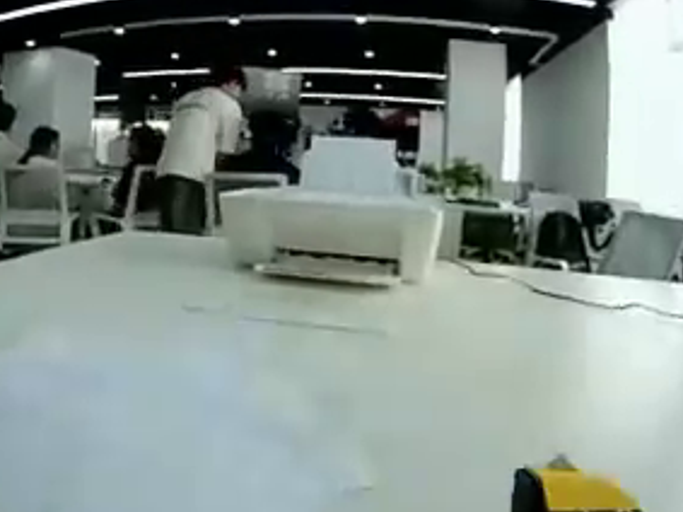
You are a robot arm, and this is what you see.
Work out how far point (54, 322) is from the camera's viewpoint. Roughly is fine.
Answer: The depth is 56 centimeters.
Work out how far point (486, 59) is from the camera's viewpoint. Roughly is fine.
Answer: The depth is 563 centimeters.
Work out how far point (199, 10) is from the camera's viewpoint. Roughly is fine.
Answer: The depth is 498 centimeters.
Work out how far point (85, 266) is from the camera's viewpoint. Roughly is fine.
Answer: The depth is 87 centimeters.
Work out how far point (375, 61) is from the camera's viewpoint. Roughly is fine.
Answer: The depth is 588 centimeters.
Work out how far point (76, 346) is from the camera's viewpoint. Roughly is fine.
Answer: The depth is 50 centimeters.
